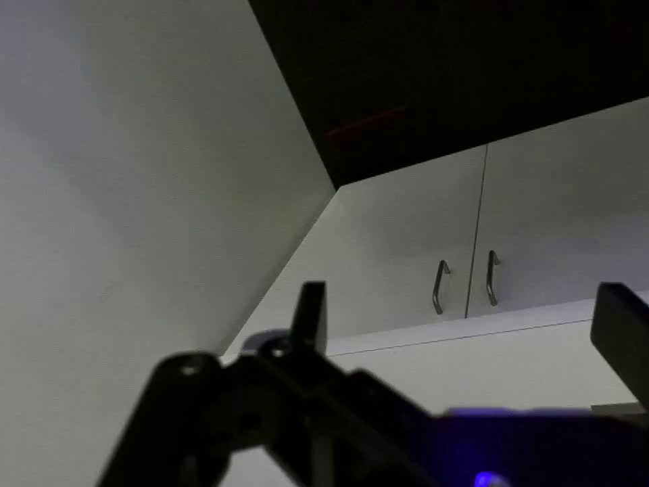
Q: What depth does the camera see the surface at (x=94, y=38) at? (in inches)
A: about 32.7 inches
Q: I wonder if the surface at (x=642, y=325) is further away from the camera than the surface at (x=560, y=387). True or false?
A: false
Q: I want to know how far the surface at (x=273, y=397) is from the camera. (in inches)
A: about 4.4 inches
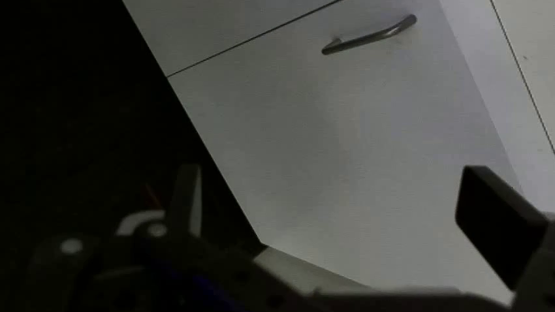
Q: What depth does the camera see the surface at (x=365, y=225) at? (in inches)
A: about 26.8 inches
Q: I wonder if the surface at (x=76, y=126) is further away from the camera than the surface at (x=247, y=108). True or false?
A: true
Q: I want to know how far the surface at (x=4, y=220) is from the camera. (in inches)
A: about 37.7 inches
